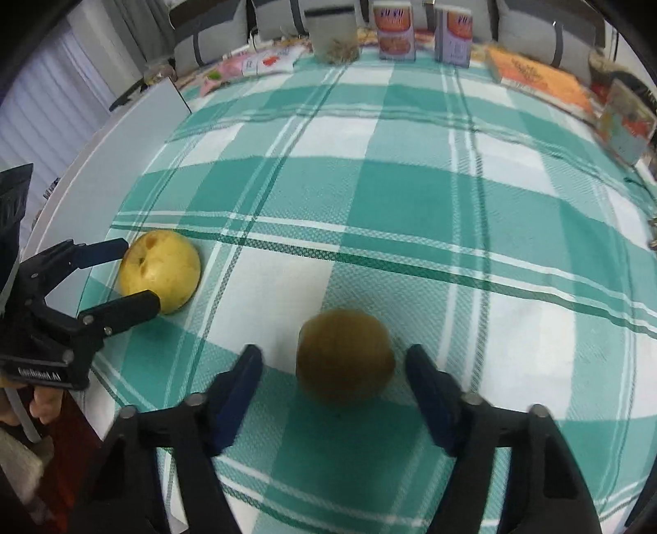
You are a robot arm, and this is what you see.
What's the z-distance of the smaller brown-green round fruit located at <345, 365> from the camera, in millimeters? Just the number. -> 99
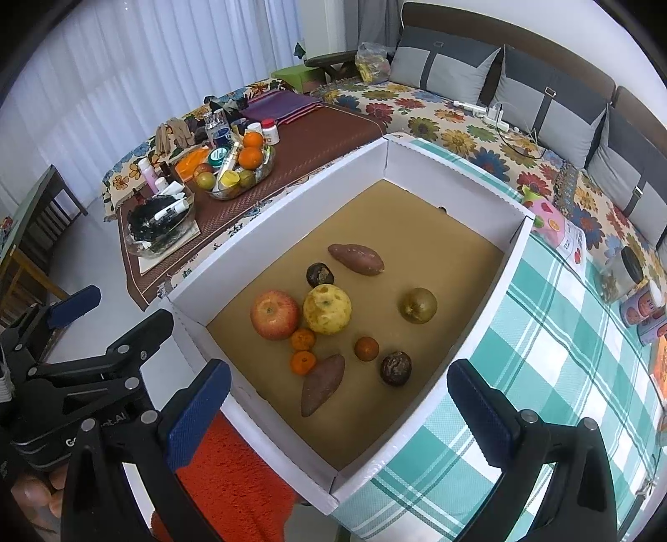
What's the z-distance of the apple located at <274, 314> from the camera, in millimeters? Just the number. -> 312
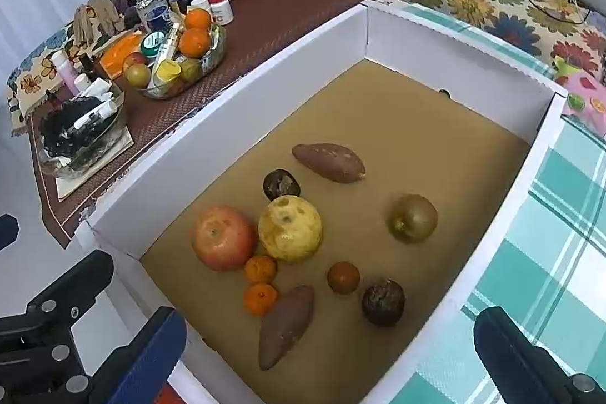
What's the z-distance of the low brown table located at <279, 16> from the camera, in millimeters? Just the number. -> 753
